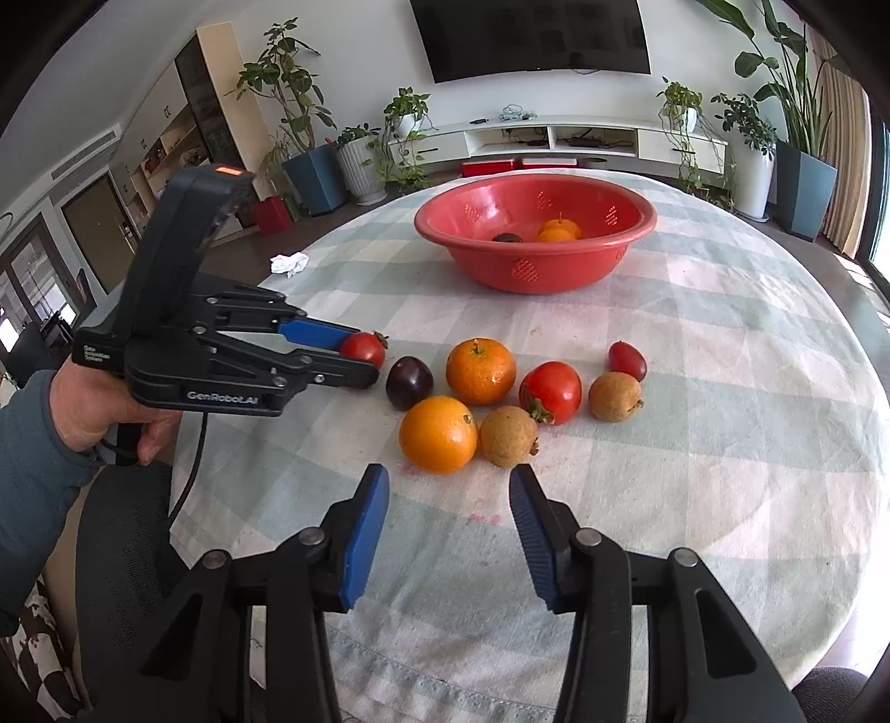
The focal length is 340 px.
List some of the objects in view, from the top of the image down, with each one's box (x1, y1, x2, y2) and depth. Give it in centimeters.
- green potted plant: [384, 86, 430, 139], 159.1 cm
- white TV cabinet: [404, 116, 726, 175], 122.6 cm
- green potted plant: [337, 123, 387, 206], 181.5 cm
- blue plant pot: [281, 143, 349, 216], 199.2 cm
- red plastic basin: [415, 173, 657, 294], 29.9 cm
- orange fruit: [539, 214, 584, 240], 25.5 cm
- orange fruit: [537, 226, 578, 242], 23.3 cm
- white crumpled tissue: [270, 252, 309, 278], 36.5 cm
- orange fruit: [446, 338, 516, 405], 17.3 cm
- orange fruit: [399, 396, 478, 474], 14.7 cm

